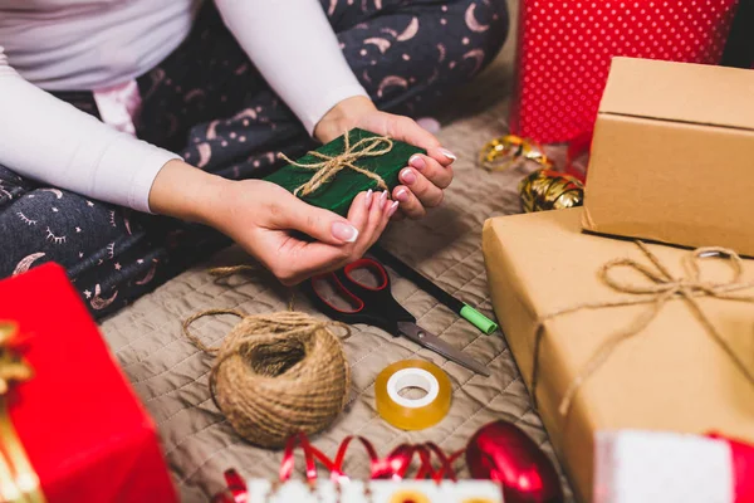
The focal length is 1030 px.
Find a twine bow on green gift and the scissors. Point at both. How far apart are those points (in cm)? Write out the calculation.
Twine bow on green gift: pixel (342, 162), depth: about 90.5 cm
Scissors: pixel (378, 308), depth: about 92.3 cm
Offset in the image plane: about 13.3 cm
Depth offset = 92.3 - 90.5 = 1.8 cm
Distance = sqrt(offset in the image plane^2 + depth offset^2) = sqrt(13.3^2 + 1.8^2) = 13.4 cm
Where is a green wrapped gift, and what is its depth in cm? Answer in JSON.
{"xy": [344, 170], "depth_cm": 90.9}
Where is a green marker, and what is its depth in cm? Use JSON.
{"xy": [436, 292], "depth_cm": 94.2}
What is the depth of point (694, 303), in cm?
78.9
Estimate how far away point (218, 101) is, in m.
1.099
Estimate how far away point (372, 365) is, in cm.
89.2
